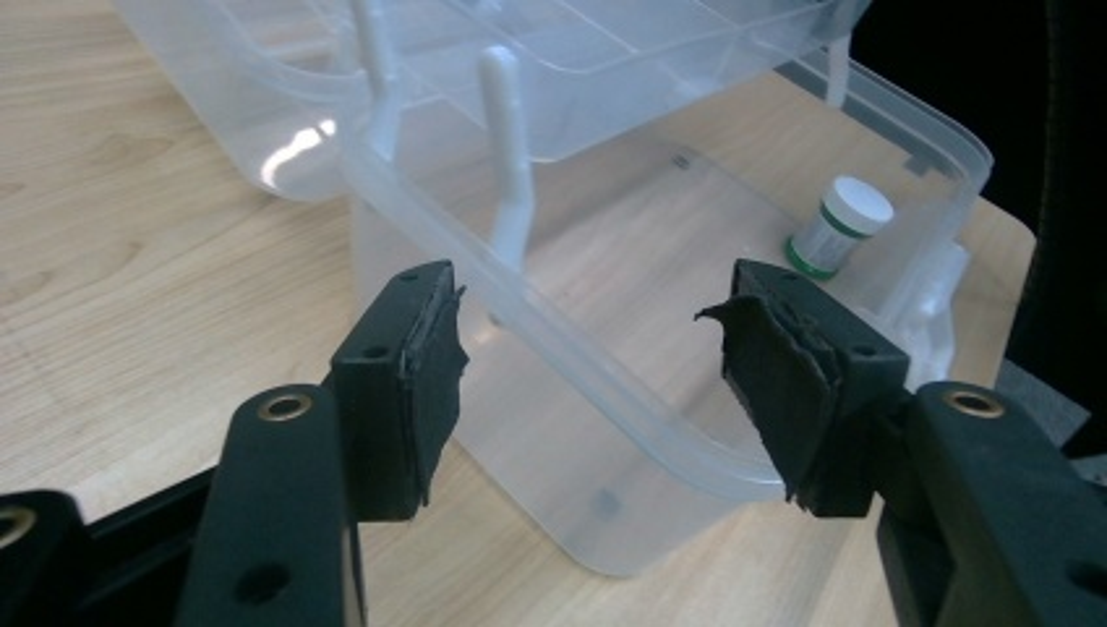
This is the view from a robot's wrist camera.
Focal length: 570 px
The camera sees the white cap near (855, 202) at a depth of 33.8 centimeters.
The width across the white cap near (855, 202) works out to 3.8 centimeters.
